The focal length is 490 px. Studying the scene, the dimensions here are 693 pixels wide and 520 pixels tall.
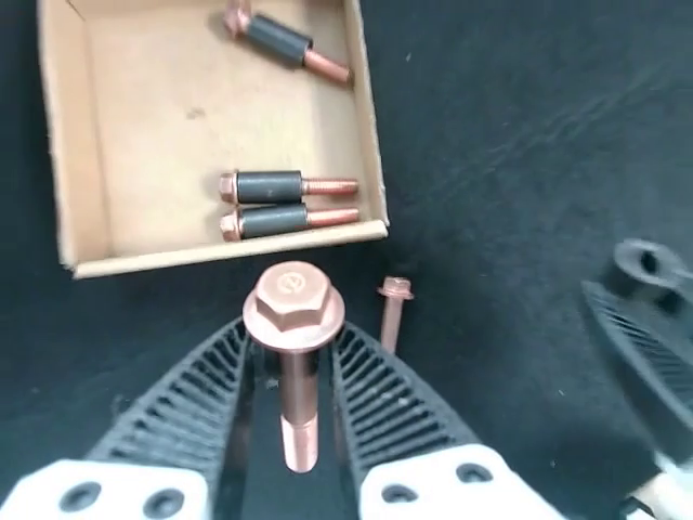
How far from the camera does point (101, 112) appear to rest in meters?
0.29

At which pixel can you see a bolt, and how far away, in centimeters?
(295,310), 11.0 centimeters

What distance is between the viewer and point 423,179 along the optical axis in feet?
0.93

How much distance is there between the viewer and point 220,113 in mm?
291

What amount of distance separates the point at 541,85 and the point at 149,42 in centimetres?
23.4

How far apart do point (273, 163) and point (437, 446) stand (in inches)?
8.97

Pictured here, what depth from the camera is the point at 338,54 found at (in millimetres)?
296

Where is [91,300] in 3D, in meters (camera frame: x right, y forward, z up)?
(-0.148, 0.286, -0.024)

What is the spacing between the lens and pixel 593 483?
271mm

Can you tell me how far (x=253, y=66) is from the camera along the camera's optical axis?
0.30 metres

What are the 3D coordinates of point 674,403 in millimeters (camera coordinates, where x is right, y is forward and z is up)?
(104, 155, -46)

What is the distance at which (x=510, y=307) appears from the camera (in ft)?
0.91

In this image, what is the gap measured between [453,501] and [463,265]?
0.706 feet

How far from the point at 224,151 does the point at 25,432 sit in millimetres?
199

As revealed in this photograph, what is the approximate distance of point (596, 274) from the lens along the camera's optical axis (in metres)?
0.28
